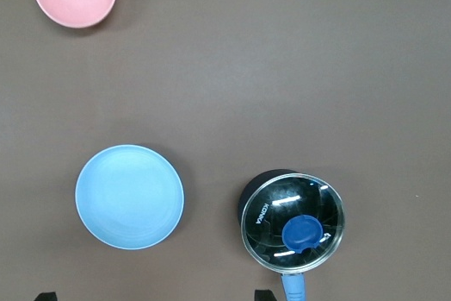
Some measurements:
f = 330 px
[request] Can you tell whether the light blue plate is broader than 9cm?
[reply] Yes.
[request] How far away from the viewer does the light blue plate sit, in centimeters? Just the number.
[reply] 62.6
